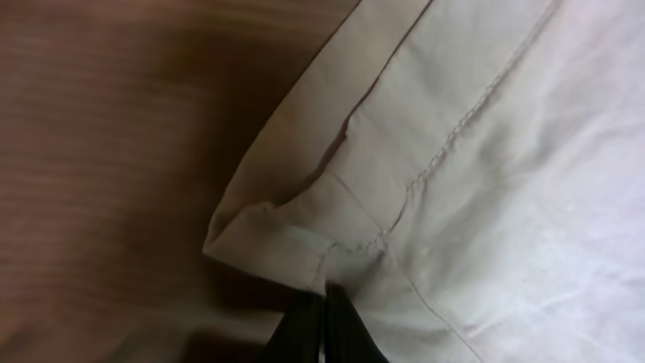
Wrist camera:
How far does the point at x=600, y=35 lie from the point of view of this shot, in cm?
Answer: 8.9 cm from the camera.
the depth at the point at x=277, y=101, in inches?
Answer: Roughly 3.4 in.
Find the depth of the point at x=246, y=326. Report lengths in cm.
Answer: Its depth is about 9.8 cm.
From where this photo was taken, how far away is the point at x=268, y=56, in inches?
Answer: The depth is 3.3 in.
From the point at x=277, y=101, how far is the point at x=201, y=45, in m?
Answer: It's about 0.024 m.
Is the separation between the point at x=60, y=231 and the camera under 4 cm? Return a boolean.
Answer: False
